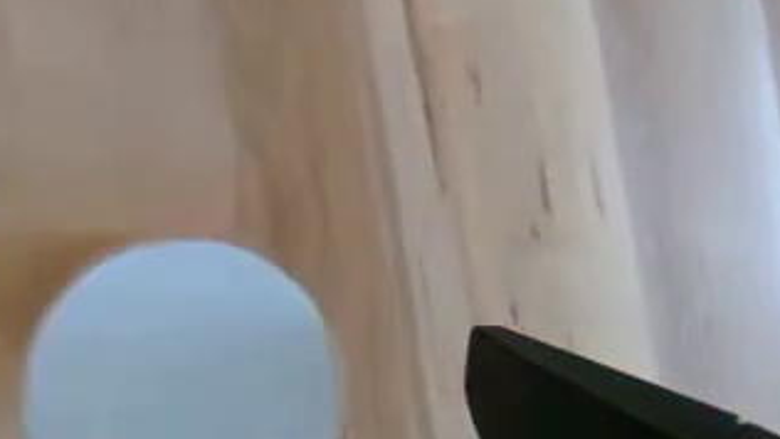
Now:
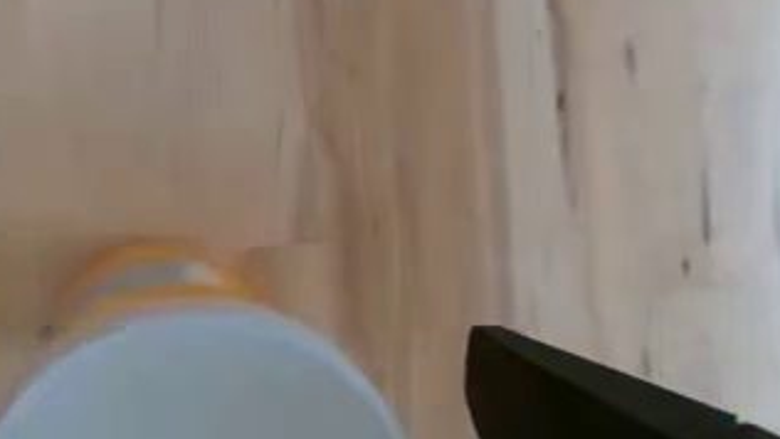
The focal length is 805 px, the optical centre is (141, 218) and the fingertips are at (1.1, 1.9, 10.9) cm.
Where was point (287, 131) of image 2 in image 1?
[222, 144]
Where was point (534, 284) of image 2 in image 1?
[420, 248]
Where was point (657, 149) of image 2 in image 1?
[502, 144]
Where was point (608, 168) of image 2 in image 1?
[467, 160]
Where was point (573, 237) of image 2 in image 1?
[447, 212]
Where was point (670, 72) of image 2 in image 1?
[504, 88]
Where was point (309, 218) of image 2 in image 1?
[246, 208]
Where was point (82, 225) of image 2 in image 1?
[66, 224]
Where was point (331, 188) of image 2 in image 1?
[260, 184]
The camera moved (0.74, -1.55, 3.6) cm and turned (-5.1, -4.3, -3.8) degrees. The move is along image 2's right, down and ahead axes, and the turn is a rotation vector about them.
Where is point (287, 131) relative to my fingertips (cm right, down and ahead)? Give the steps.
Same point in image 1: (222, 144)
Lens distortion: small
With the camera's turn undone = (222, 144) rotated by (5.1, 4.3, 3.8) degrees = (292, 77)
Shift in y = 77 - 131 = -54 px
Pixels from centre = 77 - 218 = -141 px
Depth = (focal length × move down - pixels from centre × move ahead) / shift = (805 × (-1.55) - (-141) × 3.6) / (-54) = (-1247.75 - (-507.6)) / (-54) = -740.15 / (-54) = 13.7 cm
Right of the camera = (x - centre x) × depth / focal length = (287 - 141) × 13.7 / 805 = 2.5 cm
Down from the camera = (y - centre y) × depth / focal length = (131 - 218) × 13.7 / 805 = -1.5 cm
Offset = (right, down, depth) - fingertips = (2.5, -1.5, 13.7) - (1.1, 1.9, 10.9) = (1.4, -3.4, 2.8) cm
Between the fingers? no
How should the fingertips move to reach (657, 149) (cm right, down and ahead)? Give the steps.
Same point in image 1: (502, 144)
Lens distortion: small
With the camera's turn undone = (502, 144) rotated by (5.1, 4.3, 3.8) degrees = (589, 94)
Shift in x = 589 - 657 = -68 px
Pixels from centre = 589 - 141 = 448 px
Depth = (focal length × move right - pixels from centre × move ahead) / shift = (805 × 0.74 - 448 × 3.6) / (-68) = (595.7 - 1612.8) / (-68) = -1017.1 / (-68) = 15.0 cm
Right of the camera ≈ 9.8 cm
Down from the camera ≈ -1.3 cm
Offset = (right, down, depth) - fingertips = (9.8, -1.3, 15.0) - (1.1, 1.9, 10.9) = (8.7, -3.2, 4.1) cm
Between the fingers? no
